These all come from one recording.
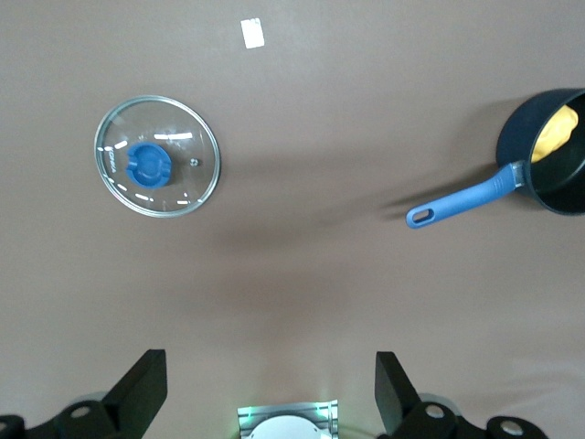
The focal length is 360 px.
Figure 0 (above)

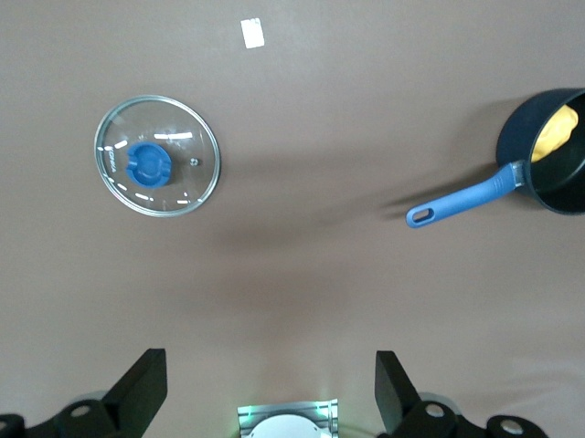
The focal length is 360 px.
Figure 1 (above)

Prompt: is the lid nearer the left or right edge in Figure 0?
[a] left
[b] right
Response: a

